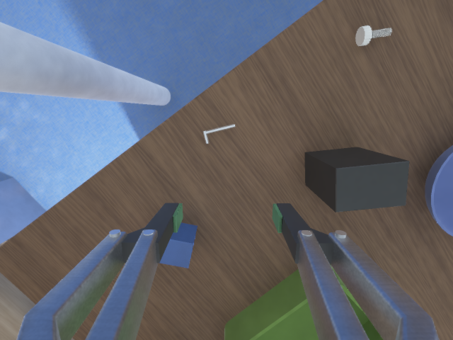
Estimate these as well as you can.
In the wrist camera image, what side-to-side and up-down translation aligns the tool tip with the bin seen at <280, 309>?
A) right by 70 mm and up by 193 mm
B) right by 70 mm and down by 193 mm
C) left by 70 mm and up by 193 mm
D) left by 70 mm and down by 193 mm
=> B)
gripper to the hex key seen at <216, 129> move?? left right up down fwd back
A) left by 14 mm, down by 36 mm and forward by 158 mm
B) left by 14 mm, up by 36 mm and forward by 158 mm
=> B)
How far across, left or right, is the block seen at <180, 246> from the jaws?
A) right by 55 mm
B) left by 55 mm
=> B)
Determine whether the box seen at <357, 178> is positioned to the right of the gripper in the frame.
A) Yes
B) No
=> A)
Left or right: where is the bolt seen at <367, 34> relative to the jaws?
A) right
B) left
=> A)
